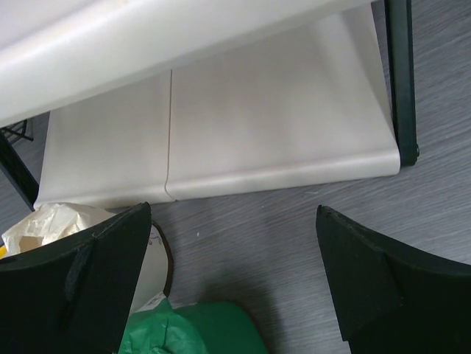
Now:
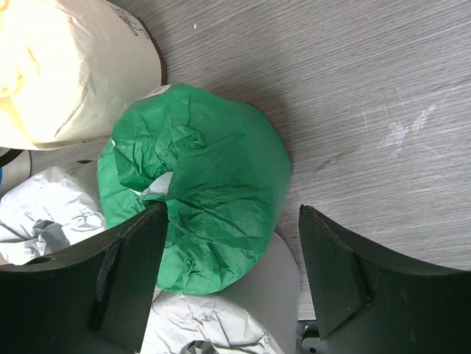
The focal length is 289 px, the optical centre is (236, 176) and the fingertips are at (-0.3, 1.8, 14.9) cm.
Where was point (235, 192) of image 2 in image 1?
out of view
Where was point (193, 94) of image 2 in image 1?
[171, 318]
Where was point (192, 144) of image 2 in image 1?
out of view
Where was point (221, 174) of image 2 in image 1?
out of view
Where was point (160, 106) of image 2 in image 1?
[145, 327]
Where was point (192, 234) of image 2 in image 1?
out of view
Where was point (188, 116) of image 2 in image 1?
[164, 338]
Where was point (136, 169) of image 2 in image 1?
out of view
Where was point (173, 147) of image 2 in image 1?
out of view
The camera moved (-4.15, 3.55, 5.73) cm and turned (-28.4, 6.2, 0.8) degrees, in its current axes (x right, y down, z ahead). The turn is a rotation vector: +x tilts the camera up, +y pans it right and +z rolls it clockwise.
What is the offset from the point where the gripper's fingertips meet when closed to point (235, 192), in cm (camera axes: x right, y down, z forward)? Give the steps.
Match in image 1: out of view, so can't triangulate
Estimated depth ~ 14.5 cm
Right of the camera = (x - centre x) * depth / focal length = (235 - 236) * 14.5 / 289 = -0.1 cm
Down from the camera = (y - centre y) * depth / focal length = (192 - 176) * 14.5 / 289 = 0.8 cm
From the fingertips = (right, down, depth) - fingertips = (-0.1, 0.8, 14.5) - (-0.3, 1.8, 14.9) = (0.2, -1.0, -0.4) cm
Is that point where the fingertips would close? yes
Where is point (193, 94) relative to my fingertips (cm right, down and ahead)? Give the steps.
Match in image 1: (171, 318)
Lens distortion: small
With the camera's turn undone = (171, 318) rotated by (28.4, -6.2, -0.8) degrees = (146, 167)
Shift in y = 167 - 94 = 73 px
Pixels from centre = 167 - 176 = -9 px
Depth = (focal length * move down - pixels from centre * move ahead) / shift = (289 * 3.55 - (-9) * 5.73) / 73 = (1025.95 - (-51.57)) / 73 = 1077.52 / 73 = 14.8 cm
Right of the camera = (x - centre x) * depth / focal length = (193 - 236) * 14.8 / 289 = -2.2 cm
Down from the camera = (y - centre y) * depth / focal length = (94 - 176) * 14.8 / 289 = -4.2 cm
From the fingertips = (right, down, depth) - fingertips = (-2.2, -4.2, 14.8) - (-0.3, 1.8, 14.9) = (-1.9, -6.0, -0.1) cm
Is that point where the fingertips would close? no
